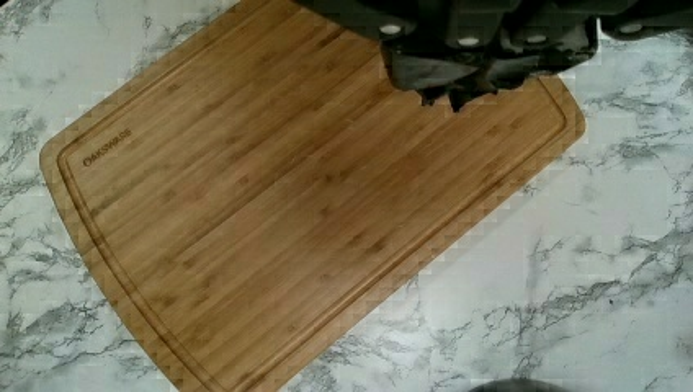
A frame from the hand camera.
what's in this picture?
a wooden cutting board lies on a marble-patterned surface, with part of a black gripper showing at the top.
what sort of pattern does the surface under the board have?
it has a white marble look with grey veins.
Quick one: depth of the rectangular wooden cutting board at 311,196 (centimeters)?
approximately 43.4 centimeters
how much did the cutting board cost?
i can't tell its price from the photo.
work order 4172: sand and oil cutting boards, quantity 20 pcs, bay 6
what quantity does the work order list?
it lists 20 pcs.
